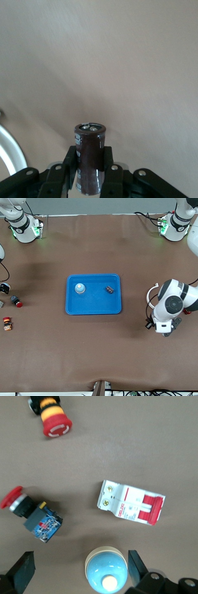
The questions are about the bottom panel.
The hand-frame displacement from the fingertips to the red pushbutton at (x=31, y=515) is 0.065 meters to the left, 0.029 meters up and 0.044 meters forward.
